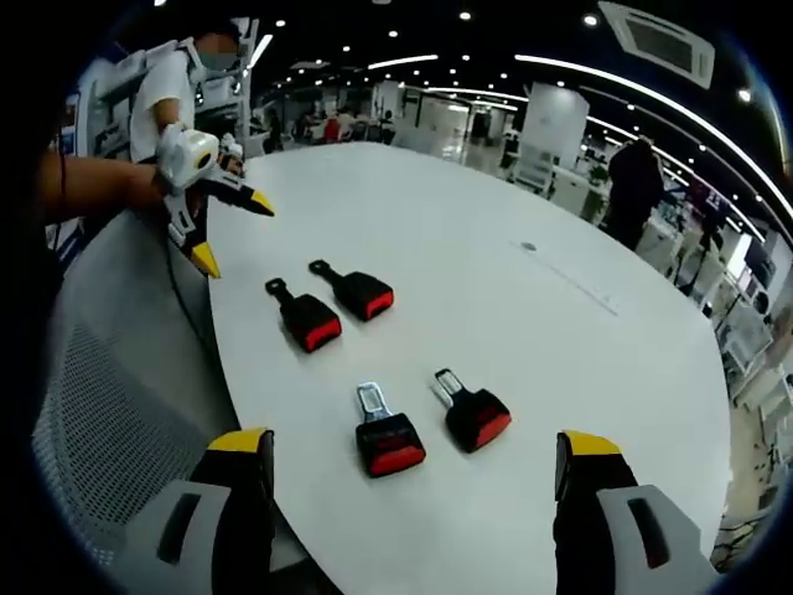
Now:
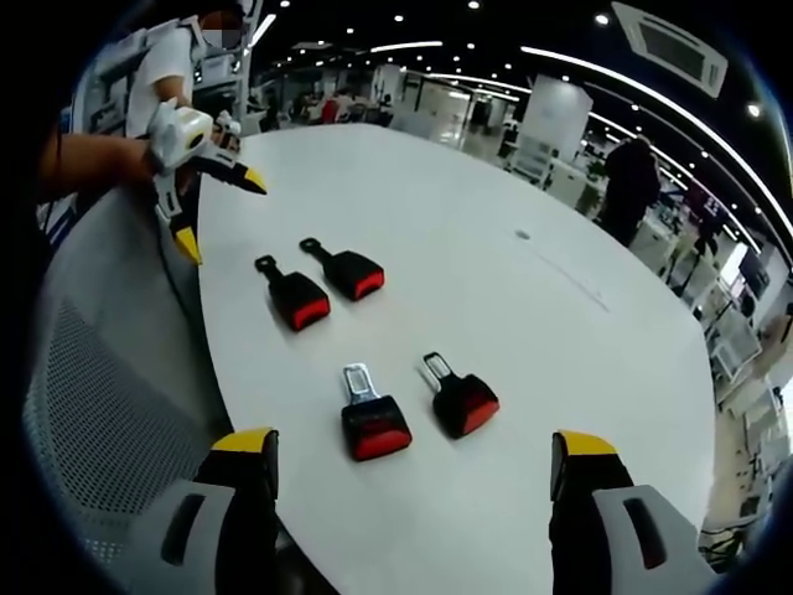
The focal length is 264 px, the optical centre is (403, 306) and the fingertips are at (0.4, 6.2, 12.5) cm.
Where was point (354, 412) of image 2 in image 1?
[368, 430]
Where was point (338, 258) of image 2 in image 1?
[348, 279]
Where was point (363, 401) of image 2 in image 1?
[377, 418]
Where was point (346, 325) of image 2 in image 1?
[357, 345]
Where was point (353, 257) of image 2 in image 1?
[362, 277]
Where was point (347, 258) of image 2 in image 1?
[356, 279]
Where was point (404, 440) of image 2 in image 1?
[418, 456]
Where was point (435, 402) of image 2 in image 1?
[448, 417]
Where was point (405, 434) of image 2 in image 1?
[419, 450]
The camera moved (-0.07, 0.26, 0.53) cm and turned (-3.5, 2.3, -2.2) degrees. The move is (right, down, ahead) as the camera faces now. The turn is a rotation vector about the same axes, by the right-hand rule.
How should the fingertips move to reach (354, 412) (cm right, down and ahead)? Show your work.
Same point in image 1: (368, 430)
Lens distortion: small
With the camera's turn undone = (368, 430) rotated by (3.5, -2.3, 2.2) degrees = (354, 410)
Parallax in y = 410 - 412 = -2 px, too small to triangulate
Depth by eye ≈ 19.8 cm
Right of the camera ≈ -4.0 cm
Down from the camera ≈ 8.6 cm
Offset = (right, down, depth) - fingertips = (-4.0, 8.6, 19.8) - (0.4, 6.2, 12.5) = (-4.4, 2.4, 7.3) cm
If I closed now, would that point be between the fingertips? no
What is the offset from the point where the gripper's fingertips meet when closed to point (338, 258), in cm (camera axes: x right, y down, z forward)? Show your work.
Same point in image 1: (348, 279)
Lens distortion: small
With the camera's turn undone = (348, 279) rotated by (3.5, -2.3, 2.2) degrees = (338, 260)
Parallax in y = 260 - 258 = 2 px, too small to triangulate
Depth by eye ≈ 33.5 cm
Right of the camera ≈ -8.5 cm
Down from the camera ≈ -6.3 cm
Offset = (right, down, depth) - fingertips = (-8.5, -6.3, 33.5) - (0.4, 6.2, 12.5) = (-8.9, -12.5, 21.0) cm
If I closed now, would that point be between the fingertips? no
